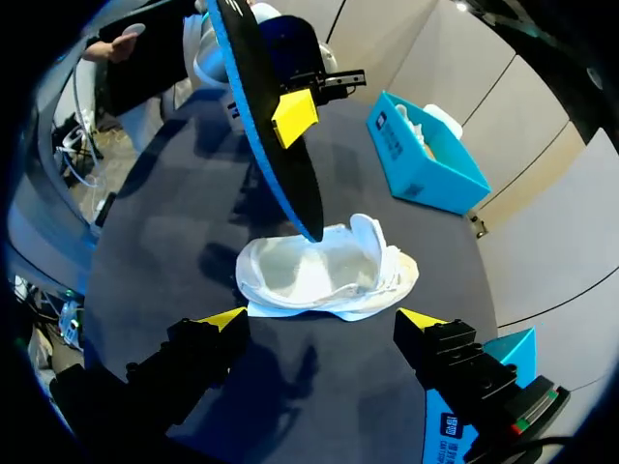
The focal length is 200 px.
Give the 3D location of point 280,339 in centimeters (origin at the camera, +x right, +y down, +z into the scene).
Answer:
(-5.9, 14.5, 25.9)

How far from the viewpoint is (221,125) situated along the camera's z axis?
42.8 cm

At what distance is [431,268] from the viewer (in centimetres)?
40.5

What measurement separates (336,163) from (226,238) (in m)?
0.306

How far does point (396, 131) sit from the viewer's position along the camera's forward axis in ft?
1.508

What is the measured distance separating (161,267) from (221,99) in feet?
1.853

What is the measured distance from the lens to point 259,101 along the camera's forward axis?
0.253 ft

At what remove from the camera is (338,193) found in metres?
0.421

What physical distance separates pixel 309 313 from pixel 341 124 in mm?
563

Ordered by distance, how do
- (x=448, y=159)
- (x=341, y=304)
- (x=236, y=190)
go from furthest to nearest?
(x=448, y=159) > (x=236, y=190) > (x=341, y=304)

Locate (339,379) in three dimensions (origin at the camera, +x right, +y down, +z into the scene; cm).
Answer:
(2.6, 21.2, 25.1)

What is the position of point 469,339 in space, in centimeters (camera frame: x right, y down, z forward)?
(6.1, 4.2, 6.0)

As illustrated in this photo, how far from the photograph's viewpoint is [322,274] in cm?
28.1

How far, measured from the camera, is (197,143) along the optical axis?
377mm

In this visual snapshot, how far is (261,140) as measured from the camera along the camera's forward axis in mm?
76

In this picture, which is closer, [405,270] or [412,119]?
[405,270]

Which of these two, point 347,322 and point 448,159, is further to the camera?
point 448,159

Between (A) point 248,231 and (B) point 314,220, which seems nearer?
(B) point 314,220

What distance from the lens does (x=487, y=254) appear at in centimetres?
124.4

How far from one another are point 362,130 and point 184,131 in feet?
1.759

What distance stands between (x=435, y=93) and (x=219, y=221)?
6.550ft

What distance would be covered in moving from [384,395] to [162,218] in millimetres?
487

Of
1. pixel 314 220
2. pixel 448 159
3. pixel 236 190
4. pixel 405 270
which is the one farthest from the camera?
pixel 448 159
